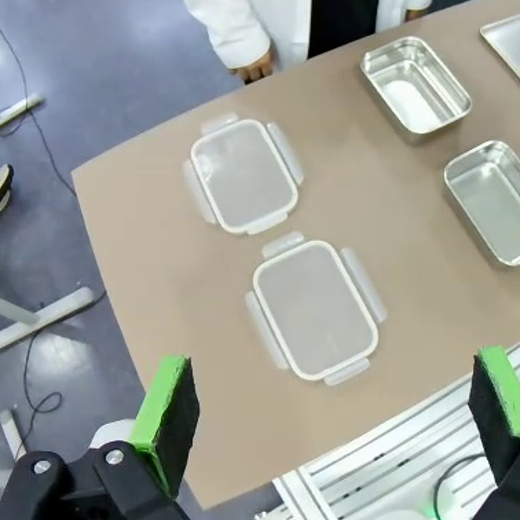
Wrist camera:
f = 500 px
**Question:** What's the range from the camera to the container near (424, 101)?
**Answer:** 840 millimetres

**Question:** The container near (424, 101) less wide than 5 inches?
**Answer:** No

